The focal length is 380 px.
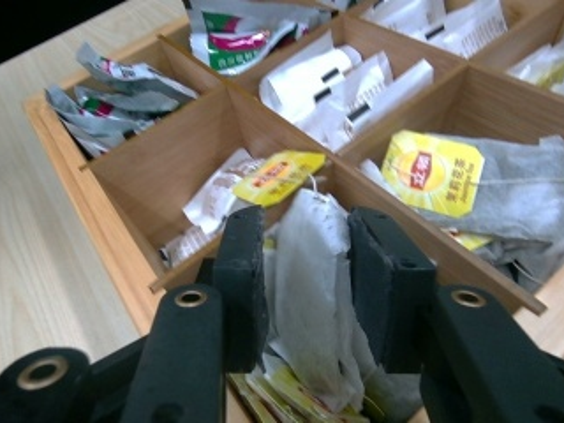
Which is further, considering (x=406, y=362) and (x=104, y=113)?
(x=104, y=113)

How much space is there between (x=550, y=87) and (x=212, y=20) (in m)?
0.162

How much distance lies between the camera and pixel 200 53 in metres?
0.207

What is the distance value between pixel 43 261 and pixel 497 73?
0.249 m

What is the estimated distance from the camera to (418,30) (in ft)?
0.667

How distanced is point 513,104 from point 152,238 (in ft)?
0.548

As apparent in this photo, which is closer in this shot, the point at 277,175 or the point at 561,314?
the point at 561,314

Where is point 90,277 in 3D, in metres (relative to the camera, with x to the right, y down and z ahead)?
(-0.107, 0.037, 0.210)

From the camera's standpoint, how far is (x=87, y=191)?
14.2 centimetres

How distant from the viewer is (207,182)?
194mm

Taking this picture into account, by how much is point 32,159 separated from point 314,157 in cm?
25.4

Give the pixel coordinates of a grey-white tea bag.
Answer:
(314, 282)

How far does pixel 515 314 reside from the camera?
3.75 inches

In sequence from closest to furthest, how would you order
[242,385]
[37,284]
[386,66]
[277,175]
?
[242,385] → [277,175] → [386,66] → [37,284]

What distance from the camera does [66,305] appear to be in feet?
0.661

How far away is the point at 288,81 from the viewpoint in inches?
7.00

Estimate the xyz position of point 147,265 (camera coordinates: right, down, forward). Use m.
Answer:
(-0.042, 0.017, 0.117)

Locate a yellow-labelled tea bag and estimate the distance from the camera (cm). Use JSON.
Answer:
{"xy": [432, 171], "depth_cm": 13.5}

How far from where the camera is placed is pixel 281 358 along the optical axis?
0.294 feet
